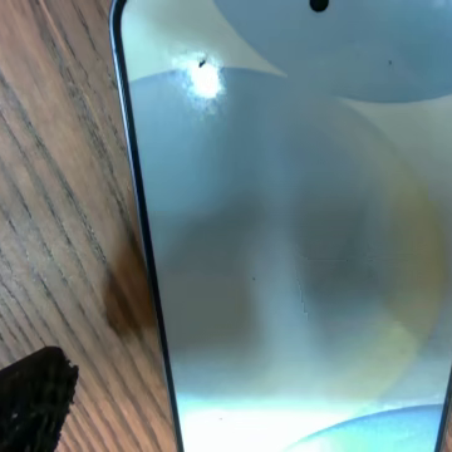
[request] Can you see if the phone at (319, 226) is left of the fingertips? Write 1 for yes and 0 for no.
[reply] 0
